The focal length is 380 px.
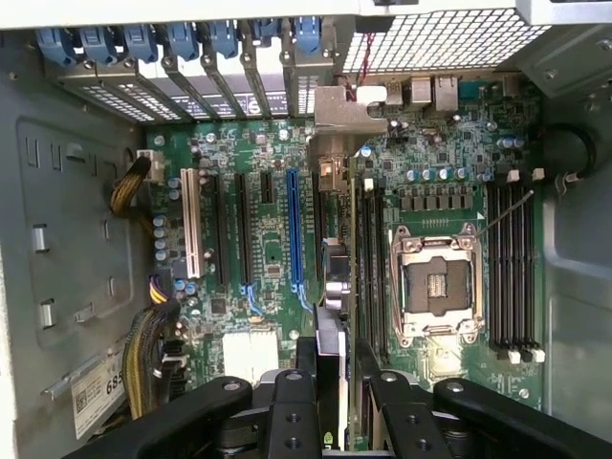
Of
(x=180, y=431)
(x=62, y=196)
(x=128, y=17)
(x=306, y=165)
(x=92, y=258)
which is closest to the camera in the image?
(x=180, y=431)

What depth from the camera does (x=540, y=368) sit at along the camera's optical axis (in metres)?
0.318

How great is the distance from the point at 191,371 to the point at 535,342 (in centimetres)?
28.6

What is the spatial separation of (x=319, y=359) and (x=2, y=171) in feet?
0.523

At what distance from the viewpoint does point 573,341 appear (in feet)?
0.938

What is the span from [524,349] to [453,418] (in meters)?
0.251

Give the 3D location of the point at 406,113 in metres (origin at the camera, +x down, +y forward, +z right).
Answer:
(-0.096, 0.300, 0.080)

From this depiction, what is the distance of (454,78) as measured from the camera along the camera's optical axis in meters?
0.274

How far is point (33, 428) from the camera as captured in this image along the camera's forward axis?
0.179 meters

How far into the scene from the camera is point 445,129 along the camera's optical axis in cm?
30.4

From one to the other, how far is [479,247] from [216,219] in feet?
0.710

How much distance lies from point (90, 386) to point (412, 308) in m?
0.236

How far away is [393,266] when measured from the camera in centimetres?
30.9

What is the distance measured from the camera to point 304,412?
0.300 feet

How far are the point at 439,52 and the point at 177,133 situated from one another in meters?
0.200

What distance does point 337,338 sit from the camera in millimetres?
154

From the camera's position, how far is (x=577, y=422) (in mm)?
287

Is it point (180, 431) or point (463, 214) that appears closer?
point (180, 431)

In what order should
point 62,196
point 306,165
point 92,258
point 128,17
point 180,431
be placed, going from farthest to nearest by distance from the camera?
point 306,165 → point 92,258 → point 62,196 → point 128,17 → point 180,431

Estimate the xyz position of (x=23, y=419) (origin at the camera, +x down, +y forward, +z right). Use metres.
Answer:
(0.086, 0.173, -0.131)

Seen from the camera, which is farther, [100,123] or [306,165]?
[306,165]

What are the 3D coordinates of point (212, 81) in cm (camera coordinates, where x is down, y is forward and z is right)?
(-8.6, 21.4, -5.3)

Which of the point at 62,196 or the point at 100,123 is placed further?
the point at 100,123
